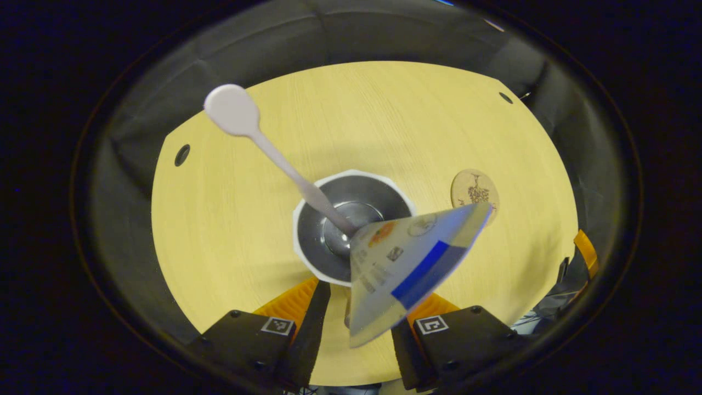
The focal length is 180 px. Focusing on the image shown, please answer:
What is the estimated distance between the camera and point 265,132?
0.953ft

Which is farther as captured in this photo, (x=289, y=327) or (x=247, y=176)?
(x=247, y=176)

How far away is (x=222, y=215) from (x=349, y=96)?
36.2 cm

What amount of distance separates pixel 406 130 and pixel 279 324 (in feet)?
1.106

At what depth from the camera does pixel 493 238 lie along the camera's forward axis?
232 millimetres

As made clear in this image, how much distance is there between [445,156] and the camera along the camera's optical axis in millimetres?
270

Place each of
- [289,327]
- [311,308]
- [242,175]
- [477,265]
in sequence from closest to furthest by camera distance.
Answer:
[289,327], [311,308], [477,265], [242,175]

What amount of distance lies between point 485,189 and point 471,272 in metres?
0.170

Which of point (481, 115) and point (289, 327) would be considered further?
point (481, 115)

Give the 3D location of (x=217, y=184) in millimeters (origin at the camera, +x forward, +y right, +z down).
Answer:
(270, -261, -36)

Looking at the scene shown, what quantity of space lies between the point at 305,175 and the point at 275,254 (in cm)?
14.8

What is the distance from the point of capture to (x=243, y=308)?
21.8 cm

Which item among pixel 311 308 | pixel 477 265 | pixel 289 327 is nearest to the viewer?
pixel 289 327

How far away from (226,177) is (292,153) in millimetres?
143

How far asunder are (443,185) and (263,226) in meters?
0.301

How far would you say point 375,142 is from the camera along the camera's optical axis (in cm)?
27.8

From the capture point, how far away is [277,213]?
25.6 centimetres

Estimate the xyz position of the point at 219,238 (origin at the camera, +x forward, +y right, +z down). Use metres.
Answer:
(0.247, -0.240, 0.080)

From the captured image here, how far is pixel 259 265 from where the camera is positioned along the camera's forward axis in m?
0.238

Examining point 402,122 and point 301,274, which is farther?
point 402,122

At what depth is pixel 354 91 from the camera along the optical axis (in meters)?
0.307

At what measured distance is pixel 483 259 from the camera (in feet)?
0.738

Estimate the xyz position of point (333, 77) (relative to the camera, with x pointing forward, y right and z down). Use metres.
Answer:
(0.321, -0.041, -0.332)
